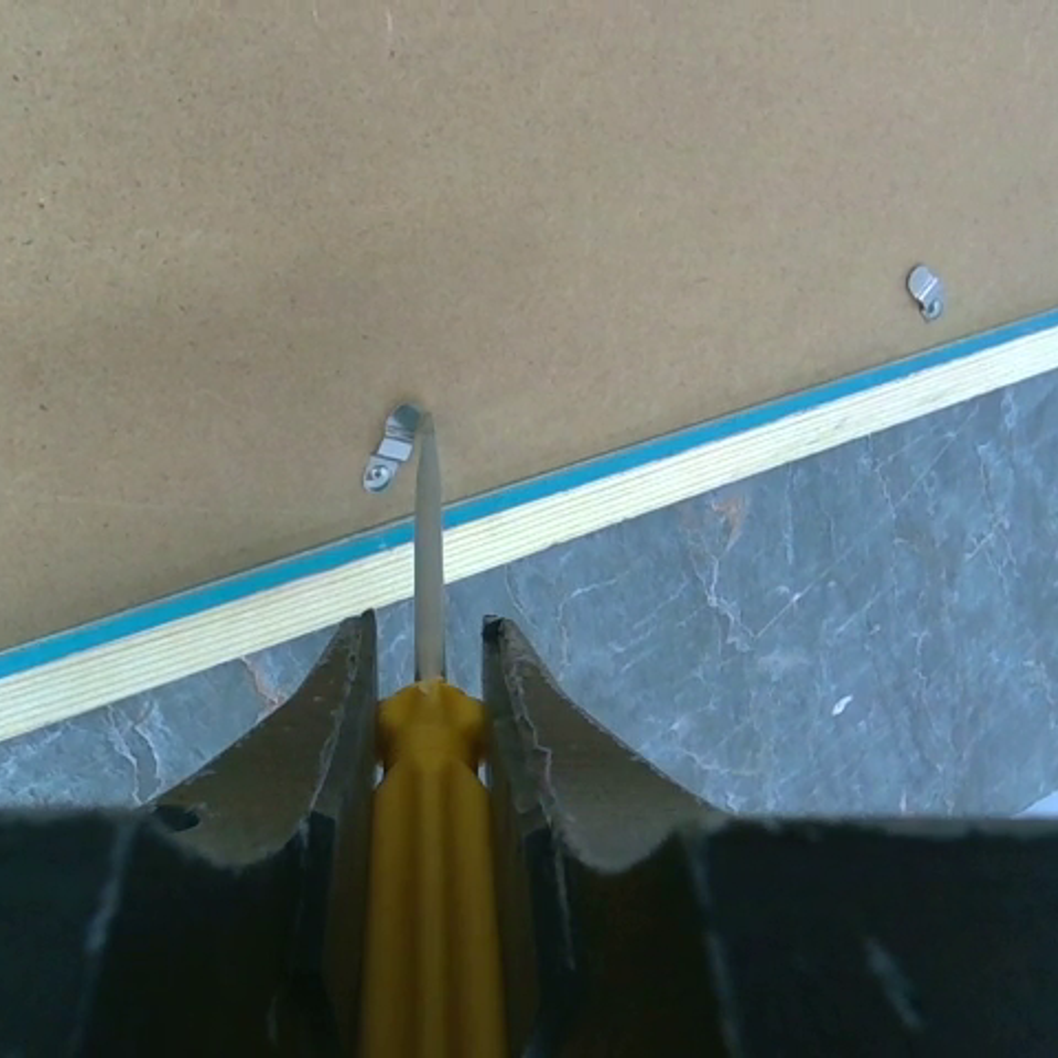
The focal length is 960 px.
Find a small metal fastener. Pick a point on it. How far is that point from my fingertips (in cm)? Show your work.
Where the fingertips would meet: at (434, 639), depth ≈ 15.0 cm
Small metal fastener: at (400, 424), depth ≈ 21.5 cm
Ahead = object depth − fingertip depth = 21.5 − 15.0 = 6.5 cm
Right of the fingertips ≈ -0.9 cm
Down from the fingertips ≈ -4.1 cm
Straight-line distance = √(ahead² + right² + down²) = √(6.5² + (-0.9)² + (-4.1)²) = 7.7 cm
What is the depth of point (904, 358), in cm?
28.1
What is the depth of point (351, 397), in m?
0.212
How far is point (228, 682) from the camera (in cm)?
23.8
